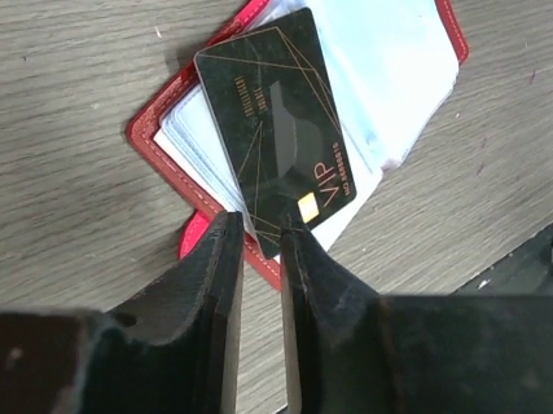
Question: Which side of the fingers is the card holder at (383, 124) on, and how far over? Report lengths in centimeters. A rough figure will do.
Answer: 5 cm right.

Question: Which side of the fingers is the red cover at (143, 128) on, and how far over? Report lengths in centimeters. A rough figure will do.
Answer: 4 cm left.

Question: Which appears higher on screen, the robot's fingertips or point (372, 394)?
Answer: The robot's fingertips.

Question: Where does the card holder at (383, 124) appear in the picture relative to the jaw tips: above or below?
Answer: Above.

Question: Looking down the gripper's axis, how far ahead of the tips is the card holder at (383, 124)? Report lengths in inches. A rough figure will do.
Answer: 3 in.

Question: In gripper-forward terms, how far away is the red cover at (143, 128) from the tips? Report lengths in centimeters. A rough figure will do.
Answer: 4 cm.

